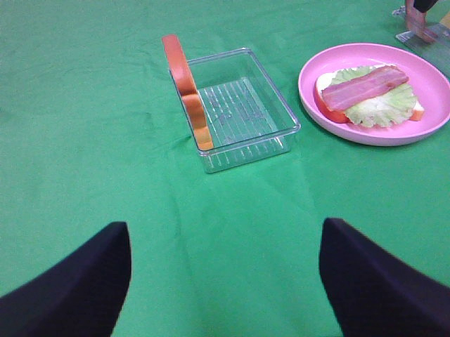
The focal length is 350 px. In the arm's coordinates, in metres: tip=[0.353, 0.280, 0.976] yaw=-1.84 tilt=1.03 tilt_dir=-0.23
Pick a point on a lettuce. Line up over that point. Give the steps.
Lettuce: at (387, 109)
Where the gripper would land: below the image
Error right in the image ≈ 0.213 m
Error up in the image ≈ 0.290 m
Image right, in the arm's axes = (cos(yaw), sin(yaw)) = (cos(-1.84), sin(-1.84)) = (-0.266, -0.964)
Image up, in the arm's axes = (-sin(yaw), cos(yaw)) = (0.964, -0.266)
Move = error right · image right + error up · image up = 0.213 · (-0.266, -0.964) + 0.290 · (0.964, -0.266) = (0.223, -0.282) m
Goal = tip + move = (0.353, 0.280) + (0.223, -0.282) = (0.576, -0.002) m
Length of the move = √(0.223² + (-0.282)²) = 0.360 m
Lined up to begin with (within 0.02 m)? 0.360 ≥ 0.02, so no
